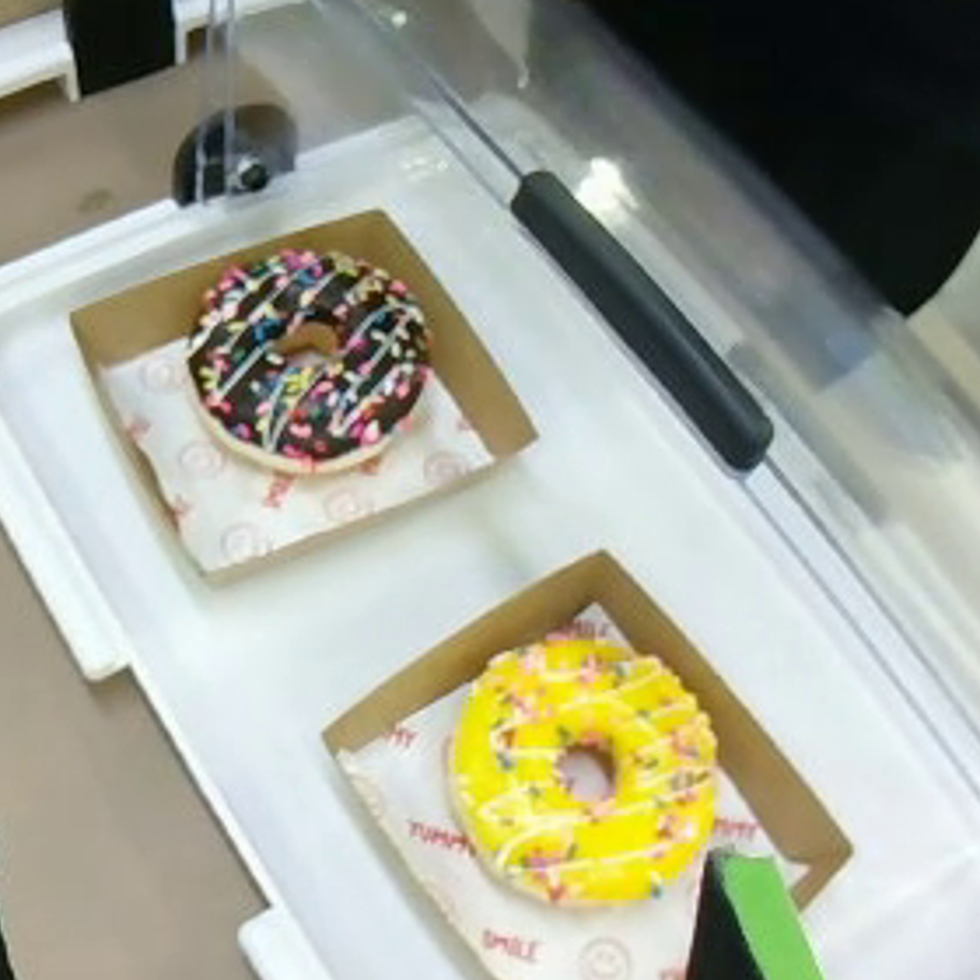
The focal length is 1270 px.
True or false: from the camera, it is false that the sprinkled donut @ (309,348) is left of the yellow donut @ (558,698)? -> False
To drag the sprinkled donut @ (309,348) away from the yellow donut @ (558,698), should I pull it rightward in the picture? -> No
